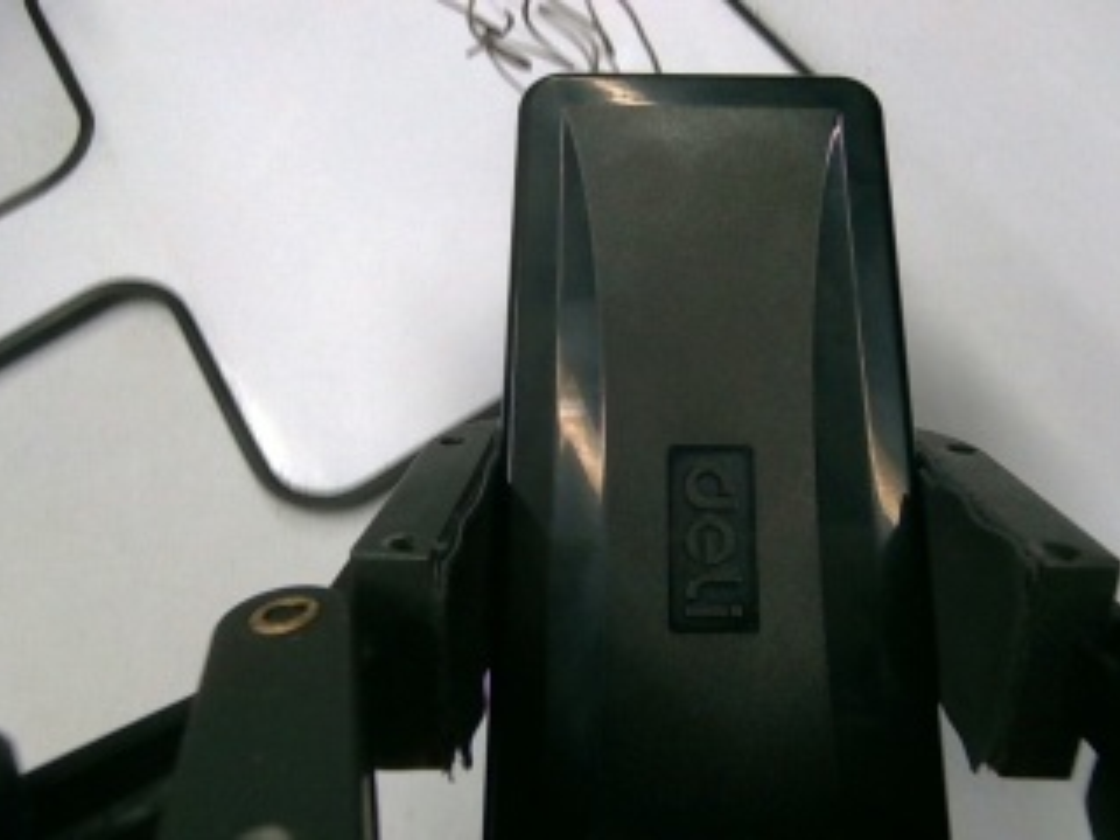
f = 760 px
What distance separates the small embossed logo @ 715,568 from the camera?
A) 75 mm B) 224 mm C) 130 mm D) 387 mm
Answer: A)
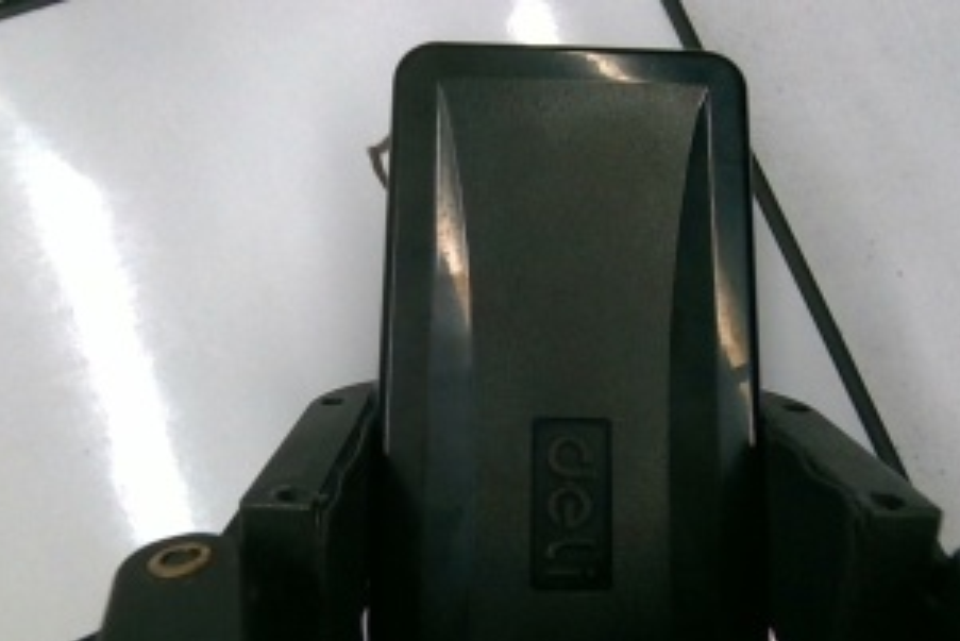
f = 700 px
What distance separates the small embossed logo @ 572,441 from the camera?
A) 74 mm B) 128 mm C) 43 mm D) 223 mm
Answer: A)
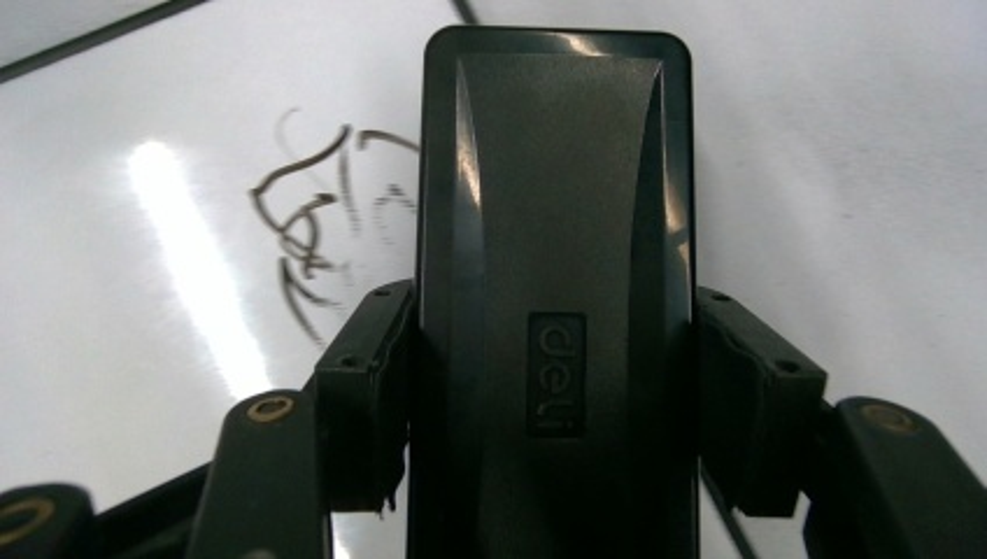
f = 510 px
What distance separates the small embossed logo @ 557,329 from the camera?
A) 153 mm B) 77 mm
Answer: B)
